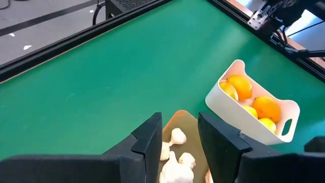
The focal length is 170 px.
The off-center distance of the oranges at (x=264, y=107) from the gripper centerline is 24.0 cm to the right.
